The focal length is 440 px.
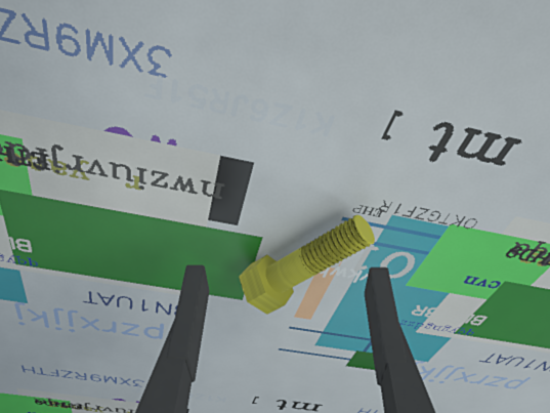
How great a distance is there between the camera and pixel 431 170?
14.7 centimetres

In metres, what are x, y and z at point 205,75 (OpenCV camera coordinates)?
(-0.020, -0.037, 0.126)

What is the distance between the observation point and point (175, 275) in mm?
187

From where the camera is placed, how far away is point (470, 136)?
0.452 feet

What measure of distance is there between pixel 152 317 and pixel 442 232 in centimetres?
13.5

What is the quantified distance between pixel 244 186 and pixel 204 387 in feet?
0.516

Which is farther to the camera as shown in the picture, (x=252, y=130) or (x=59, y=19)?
(x=252, y=130)

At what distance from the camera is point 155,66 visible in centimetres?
12.4

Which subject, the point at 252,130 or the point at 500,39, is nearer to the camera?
the point at 500,39

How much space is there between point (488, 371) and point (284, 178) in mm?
173

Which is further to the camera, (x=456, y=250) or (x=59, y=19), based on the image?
(x=456, y=250)

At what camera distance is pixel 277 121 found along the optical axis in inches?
5.33

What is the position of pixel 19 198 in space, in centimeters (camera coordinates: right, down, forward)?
(-9.1, -0.3, 15.9)

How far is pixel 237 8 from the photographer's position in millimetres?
113

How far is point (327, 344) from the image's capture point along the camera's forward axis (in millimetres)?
222

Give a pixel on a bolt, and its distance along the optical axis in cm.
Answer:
(302,264), 15.9 cm

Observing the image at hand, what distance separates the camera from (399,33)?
0.117m

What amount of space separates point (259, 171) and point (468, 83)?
0.068 metres
